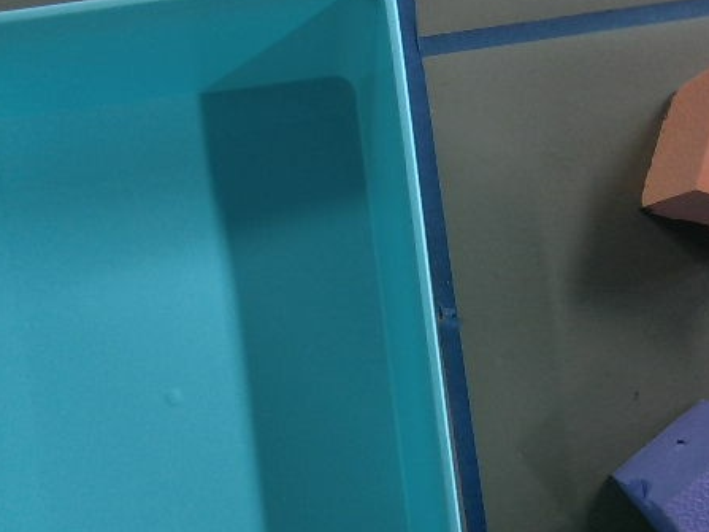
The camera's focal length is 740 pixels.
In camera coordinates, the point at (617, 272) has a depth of 0.379m.
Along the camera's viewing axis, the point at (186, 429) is 0.365m out.
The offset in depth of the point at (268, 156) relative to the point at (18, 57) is 0.070m.
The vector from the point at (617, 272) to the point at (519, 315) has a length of 0.054m.
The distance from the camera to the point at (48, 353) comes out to 0.364m.
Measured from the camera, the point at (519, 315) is 0.377m away.
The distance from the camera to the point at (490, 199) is 0.378m.
